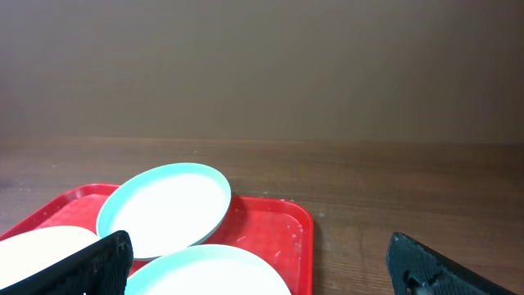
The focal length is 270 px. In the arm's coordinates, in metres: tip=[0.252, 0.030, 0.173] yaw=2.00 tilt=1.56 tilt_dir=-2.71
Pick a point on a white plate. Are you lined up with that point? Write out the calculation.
White plate: at (35, 249)
Where the gripper would land, going straight down: below the image
Error right in the image ~ -0.293 m
Error up in the image ~ 0.174 m
Image right, in the arm's axes = (cos(yaw), sin(yaw)) = (cos(2.00), sin(2.00)) = (-0.416, 0.909)
Image up, in the arm's axes = (-sin(yaw), cos(yaw)) = (-0.909, -0.416)
Move = error right * image right + error up * image up = -0.293 * (-0.416, 0.909) + 0.174 * (-0.909, -0.416) = (-0.036, -0.339) m
Goal = tip + move = (0.252, 0.030) + (-0.036, -0.339) = (0.216, -0.309) m
Length of the move = sqrt((-0.036)**2 + (-0.339)**2) = 0.341 m
Lined up (within 0.02 m)? 0.341 >= 0.02, so no
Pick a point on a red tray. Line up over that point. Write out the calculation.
Red tray: at (266, 226)
Where the gripper would land, going straight down: below the image
Error right in the image ~ 0.001 m
Error up in the image ~ 0.214 m
Image right, in the arm's axes = (cos(yaw), sin(yaw)) = (cos(2.00), sin(2.00)) = (-0.416, 0.909)
Image up, in the arm's axes = (-sin(yaw), cos(yaw)) = (-0.909, -0.416)
Move = error right * image right + error up * image up = 0.001 * (-0.416, 0.909) + 0.214 * (-0.909, -0.416) = (-0.195, -0.088) m
Goal = tip + move = (0.252, 0.030) + (-0.195, -0.088) = (0.057, -0.058) m
Length of the move = sqrt((-0.195)**2 + (-0.088)**2) = 0.214 m
Lined up before moving (within 0.02 m)? 0.214 >= 0.02, so no
